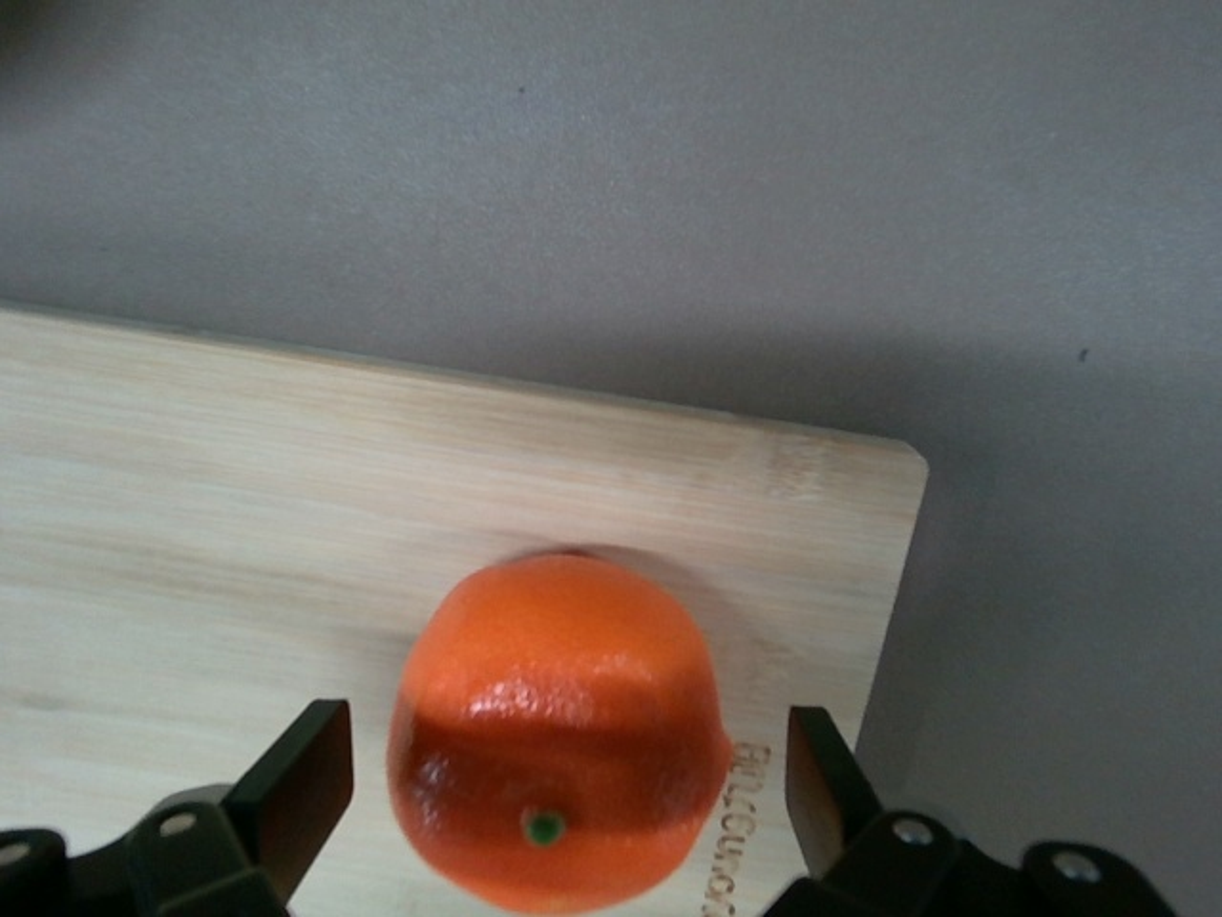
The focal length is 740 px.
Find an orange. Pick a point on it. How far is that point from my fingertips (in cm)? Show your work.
Where the fingertips would meet: pixel (570, 746), depth ~ 16.4 cm
Orange: pixel (558, 755), depth ~ 14.2 cm
Forward = object depth - fingertip depth = 14.2 - 16.4 = -2.2 cm
Right of the fingertips ~ -0.1 cm
Down from the fingertips ~ -0.7 cm
Total distance = sqrt(forward**2 + right**2 + down**2) = sqrt((-2.2)**2 + (-0.1)**2 + (-0.7)**2) = 2.3 cm
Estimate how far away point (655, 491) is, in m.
0.185
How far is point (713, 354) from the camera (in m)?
0.187
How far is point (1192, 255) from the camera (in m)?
0.177
